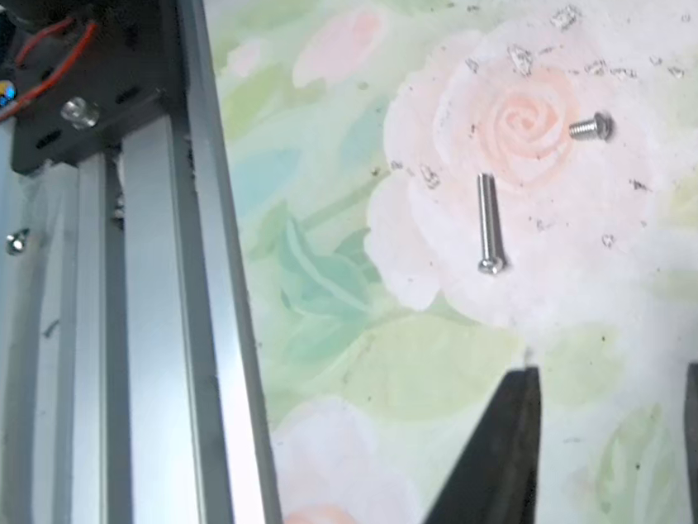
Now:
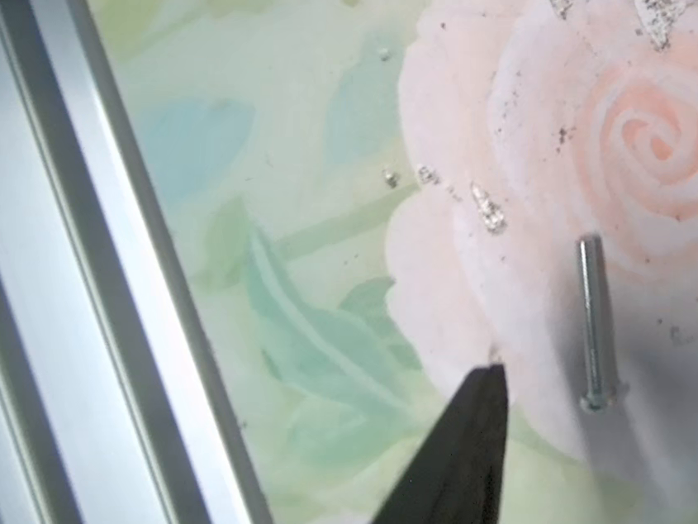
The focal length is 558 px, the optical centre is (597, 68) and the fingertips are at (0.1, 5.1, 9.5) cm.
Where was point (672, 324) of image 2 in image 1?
[538, 218]
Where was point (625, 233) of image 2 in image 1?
[508, 173]
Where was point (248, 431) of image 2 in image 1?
[261, 349]
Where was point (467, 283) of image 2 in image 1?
[414, 220]
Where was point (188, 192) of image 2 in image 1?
[254, 204]
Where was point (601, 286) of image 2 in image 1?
[492, 199]
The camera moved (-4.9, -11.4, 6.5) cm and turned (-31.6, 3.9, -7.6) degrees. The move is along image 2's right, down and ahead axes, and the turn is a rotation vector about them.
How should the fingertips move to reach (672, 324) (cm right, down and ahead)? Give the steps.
Same point in image 1: (538, 218)
Lens distortion: small
Without the rotation = (538, 218) rotated by (31.6, -3.9, 7.6) degrees = (499, -109)
Shift in y = -109 - 324 = -433 px
Pixels from centre = -109 - 68 = -177 px
Depth = (focal length * move down - pixels from centre * move ahead) / shift = (558 * (-11.4) - (-177) * 6.5) / (-433) = (-6361.2 - (-1150.5)) / (-433) = -5210.7 / (-433) = 12.0 cm
Right of the camera ~ 1.6 cm
Down from the camera ~ 5.1 cm
Offset = (right, down, depth) - fingertips = (1.6, 5.1, 12.0) - (0.1, 5.1, 9.5) = (1.5, 0.0, 2.5) cm
Between the fingers? no
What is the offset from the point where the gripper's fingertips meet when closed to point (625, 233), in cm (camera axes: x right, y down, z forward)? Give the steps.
Same point in image 1: (508, 173)
Lens distortion: small
Without the rotation = (508, 173) rotated by (31.6, -3.9, 7.6) degrees = (469, -163)
Shift in y = -163 - 233 = -396 px
Pixels from centre = -163 - 68 = -231 px
Depth = (focal length * move down - pixels from centre * move ahead) / shift = (558 * (-11.4) - (-231) * 6.5) / (-396) = (-6361.2 - (-1501.5)) / (-396) = -4859.7 / (-396) = 12.3 cm
Right of the camera ~ 0.6 cm
Down from the camera ~ 3.4 cm
Offset = (right, down, depth) - fingertips = (0.6, 3.4, 12.3) - (0.1, 5.1, 9.5) = (0.5, -1.7, 2.8) cm
Between the fingers? no
